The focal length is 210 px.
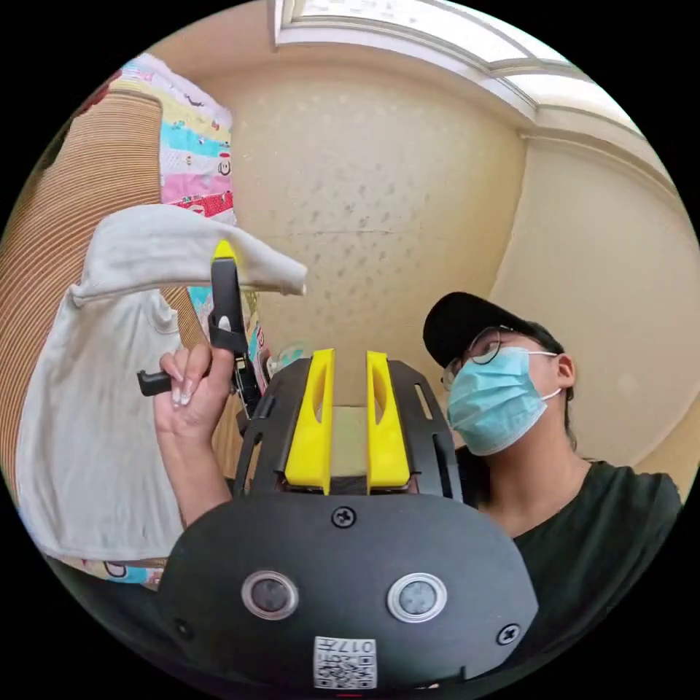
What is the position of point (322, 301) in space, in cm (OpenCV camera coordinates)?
(-22.4, -42.6, 151.2)

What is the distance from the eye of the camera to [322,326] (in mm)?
1661

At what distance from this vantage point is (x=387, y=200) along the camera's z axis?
109.8cm

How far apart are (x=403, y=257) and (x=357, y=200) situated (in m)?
0.529

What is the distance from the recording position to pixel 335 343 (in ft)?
5.917

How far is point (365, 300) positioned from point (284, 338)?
0.740 m

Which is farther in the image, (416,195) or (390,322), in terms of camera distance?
(390,322)

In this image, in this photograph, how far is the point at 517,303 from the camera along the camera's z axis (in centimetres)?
158.5

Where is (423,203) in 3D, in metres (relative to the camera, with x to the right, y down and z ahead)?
(0.488, -1.062, 1.130)

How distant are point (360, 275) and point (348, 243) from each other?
257 millimetres

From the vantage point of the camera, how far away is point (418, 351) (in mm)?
2117

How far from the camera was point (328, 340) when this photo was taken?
1.766m

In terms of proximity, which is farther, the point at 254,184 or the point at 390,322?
the point at 390,322

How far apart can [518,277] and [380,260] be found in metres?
1.364

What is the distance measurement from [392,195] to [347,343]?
1229 mm

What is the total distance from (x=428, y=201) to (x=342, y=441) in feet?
7.838

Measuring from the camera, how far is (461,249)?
1.411 metres

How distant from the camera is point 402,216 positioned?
1181 mm

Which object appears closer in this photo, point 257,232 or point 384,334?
point 257,232

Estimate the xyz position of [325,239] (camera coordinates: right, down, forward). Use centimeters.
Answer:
(-17.4, -77.2, 121.1)

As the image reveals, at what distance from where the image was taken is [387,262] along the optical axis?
1.401 m
